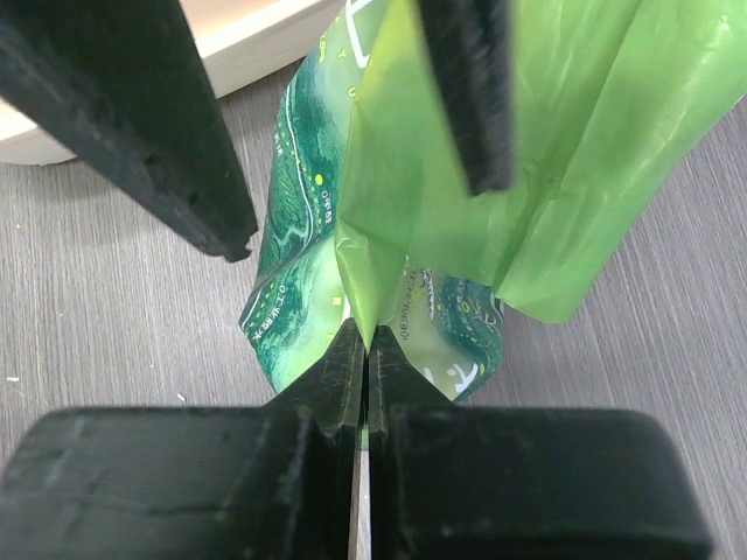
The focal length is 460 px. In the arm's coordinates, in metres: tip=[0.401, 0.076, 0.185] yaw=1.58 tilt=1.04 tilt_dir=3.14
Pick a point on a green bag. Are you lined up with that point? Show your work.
Green bag: at (377, 236)
Going straight down, the gripper lands at: (366, 345)
Offset right in the picture ≈ 0.003 m
Offset up in the picture ≈ 0.029 m
Picture right, in the arm's axes = (cos(yaw), sin(yaw)) = (cos(1.58), sin(1.58)) = (-0.009, 1.000)
Picture up, in the arm's axes = (-sin(yaw), cos(yaw)) = (-1.000, -0.009)
Move = offset right * picture right + offset up * picture up = 0.003 * (-0.009, 1.000) + 0.029 * (-1.000, -0.009) = (-0.029, 0.003) m
New position = tip + move = (0.401, 0.076) + (-0.029, 0.003) = (0.372, 0.079) m
Distance to move = sqrt((-0.029)^2 + 0.003^2) = 0.029 m
Lined up (within 0.02 m)? 0.029 >= 0.02, so no
